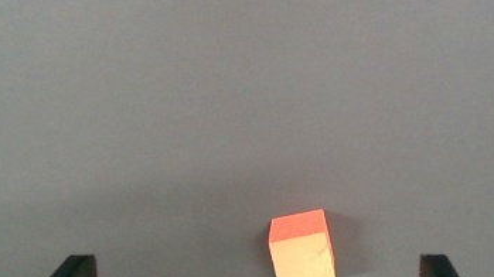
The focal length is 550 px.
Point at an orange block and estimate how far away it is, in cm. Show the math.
Position in the image: (300, 238)
Opposite edges: (271, 259), (330, 247)
Apparent size = √((330 - 271)² + (259 - 247)²) = 60 px
Physical size ≈ 6.2 cm
Distance = focal length · physical size / apparent size = 550 · 6.2 / 60 = 56.8 cm
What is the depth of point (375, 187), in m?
0.617
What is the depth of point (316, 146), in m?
0.611
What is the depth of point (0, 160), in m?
0.627
